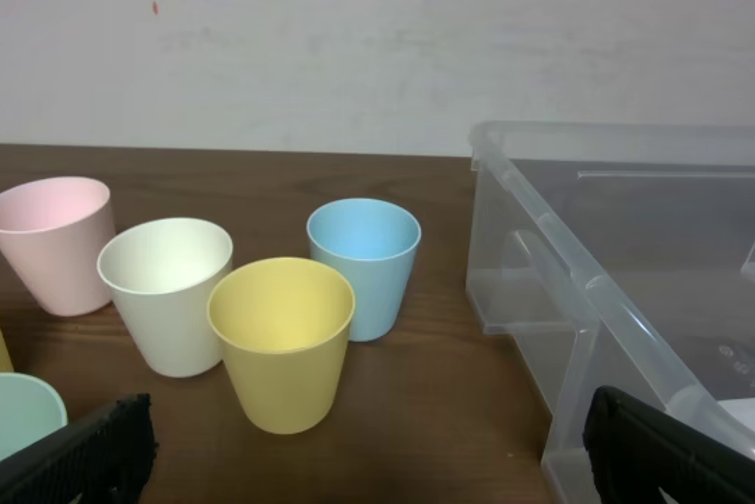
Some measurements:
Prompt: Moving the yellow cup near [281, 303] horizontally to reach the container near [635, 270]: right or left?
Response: right

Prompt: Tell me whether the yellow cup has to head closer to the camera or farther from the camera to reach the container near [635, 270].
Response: farther

